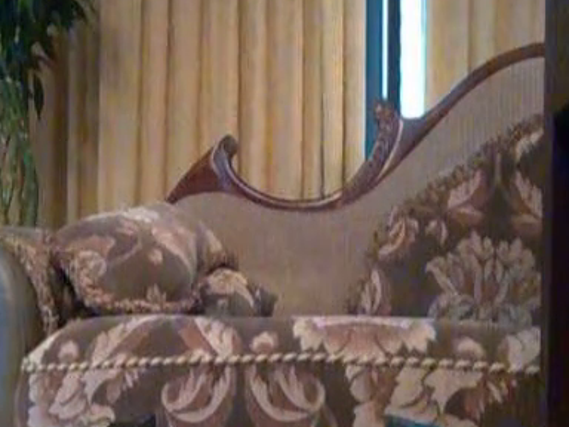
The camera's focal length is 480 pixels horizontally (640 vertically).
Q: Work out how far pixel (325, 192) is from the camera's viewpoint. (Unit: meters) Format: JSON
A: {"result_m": 2.400}
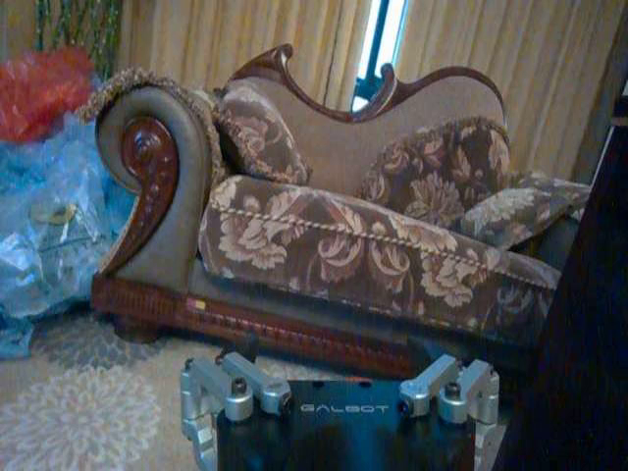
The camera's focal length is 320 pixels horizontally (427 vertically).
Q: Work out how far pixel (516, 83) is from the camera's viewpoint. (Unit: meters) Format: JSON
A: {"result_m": 2.525}
